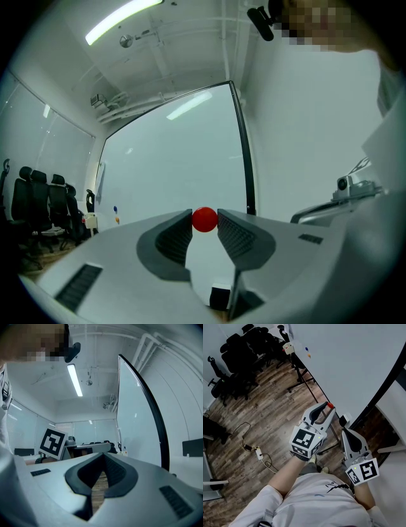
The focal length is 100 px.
Which one is more distant from the lens: the big whiteboard at (171, 164) or the spot at pixel (233, 78)?
Answer:
The spot at pixel (233, 78)
The spot at pixel (176, 179) is less than 0.1 m from camera, true? Reply YES or NO.
Answer:
NO
I'm trying to figure out if the spot at pixel (269, 192) or the spot at pixel (145, 147) is closer to the camera. Which?
Answer:
The spot at pixel (145, 147)
Please determine whether the spot at pixel (286, 204) is closer to the camera than the spot at pixel (172, 206). Reply YES or NO.
Answer:
NO
Estimate the camera's range to the spot at pixel (269, 216). Use m.
Answer:
Approximately 1.111 m
